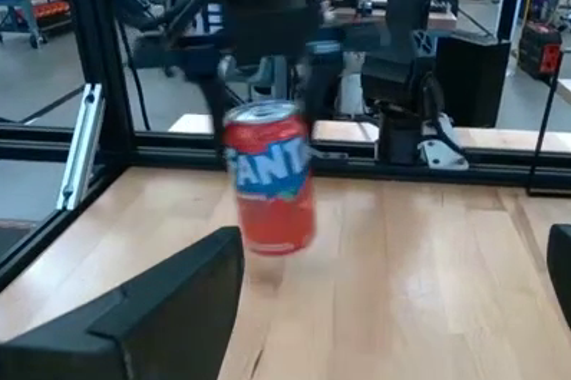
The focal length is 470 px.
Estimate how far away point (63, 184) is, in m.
0.509
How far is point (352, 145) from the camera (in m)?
0.622
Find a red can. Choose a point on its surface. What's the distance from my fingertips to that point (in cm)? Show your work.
Where the fingertips would meet: at (396, 250), depth ~ 10.9 cm
Red can: at (267, 155), depth ~ 34.8 cm
Forward = object depth - fingertip depth = 34.8 - 10.9 = 23.9 cm
Right of the fingertips ~ -7.3 cm
Down from the fingertips ~ -3.0 cm
Total distance = sqrt(forward**2 + right**2 + down**2) = sqrt(23.9**2 + (-7.3)**2 + (-3.0)**2) = 25.2 cm
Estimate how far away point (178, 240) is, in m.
0.461
